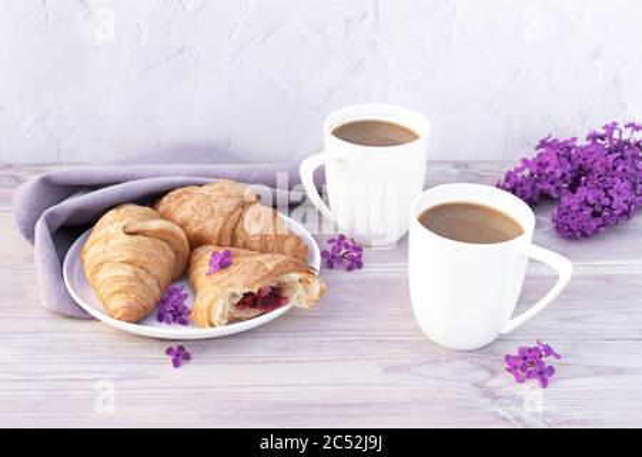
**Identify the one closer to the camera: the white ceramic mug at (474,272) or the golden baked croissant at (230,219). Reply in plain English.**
The white ceramic mug, by the look of it.

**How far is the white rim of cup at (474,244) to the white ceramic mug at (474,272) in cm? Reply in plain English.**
Around 2.0 centimeters, point to point.

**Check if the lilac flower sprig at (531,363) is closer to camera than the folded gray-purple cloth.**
Yep

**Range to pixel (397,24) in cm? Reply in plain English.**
That's 110.4 centimeters.

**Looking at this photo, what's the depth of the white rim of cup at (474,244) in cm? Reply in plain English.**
Roughly 83.5 centimeters.

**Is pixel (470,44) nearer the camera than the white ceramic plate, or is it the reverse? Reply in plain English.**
The closer one is the white ceramic plate.

